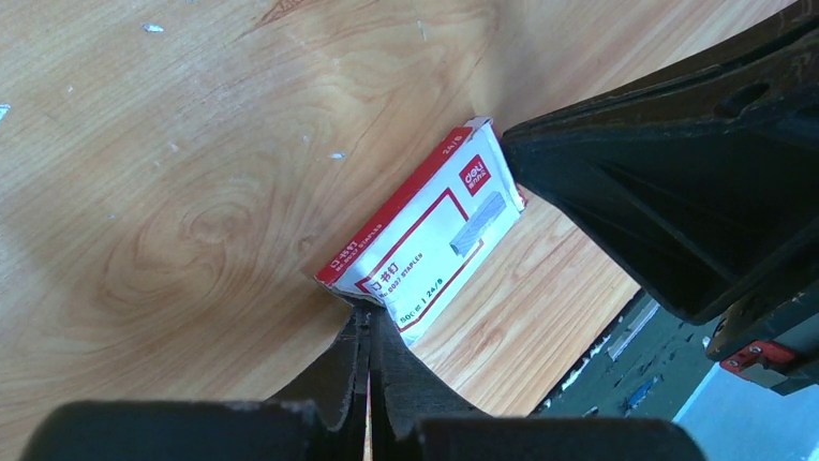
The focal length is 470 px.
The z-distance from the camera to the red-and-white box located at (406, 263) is 14.3 centimetres.
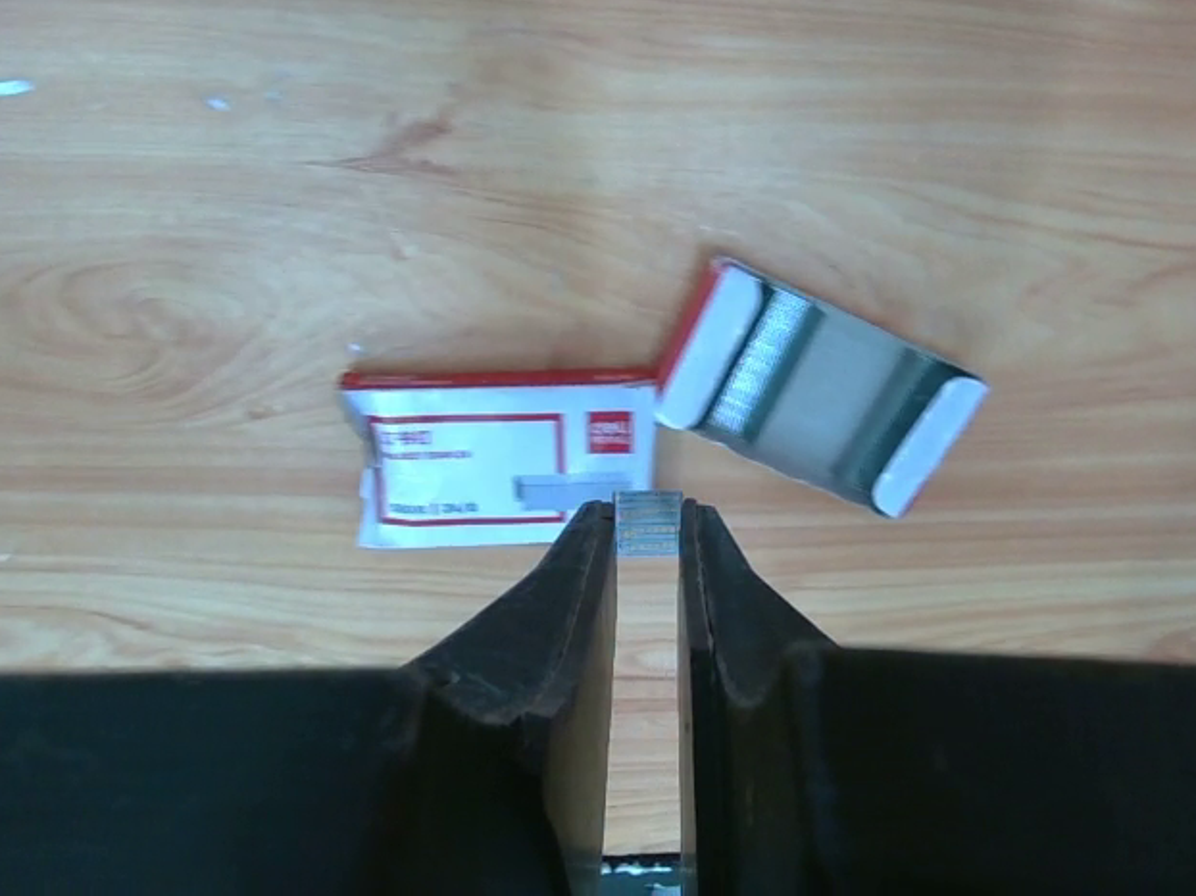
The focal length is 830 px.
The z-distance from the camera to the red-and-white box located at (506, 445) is 18.1 centimetres.
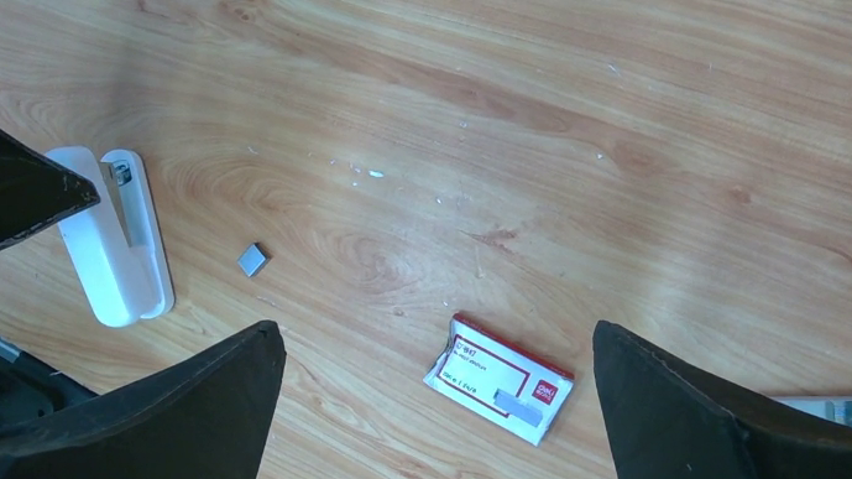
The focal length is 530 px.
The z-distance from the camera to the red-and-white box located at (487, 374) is 26.8 centimetres.
